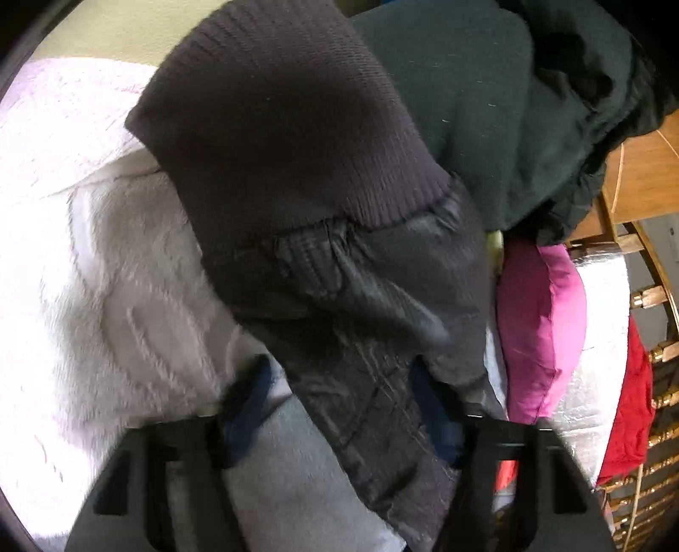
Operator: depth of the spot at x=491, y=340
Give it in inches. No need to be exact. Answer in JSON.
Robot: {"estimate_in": 13}
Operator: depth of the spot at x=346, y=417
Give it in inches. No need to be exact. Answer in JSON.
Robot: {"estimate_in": 5}
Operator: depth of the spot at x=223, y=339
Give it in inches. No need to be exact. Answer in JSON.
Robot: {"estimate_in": 4}
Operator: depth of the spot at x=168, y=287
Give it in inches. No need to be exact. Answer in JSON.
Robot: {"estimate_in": 3}
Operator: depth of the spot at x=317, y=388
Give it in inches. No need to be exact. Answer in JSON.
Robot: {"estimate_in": 5}
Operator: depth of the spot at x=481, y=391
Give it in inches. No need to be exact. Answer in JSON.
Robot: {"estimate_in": 8}
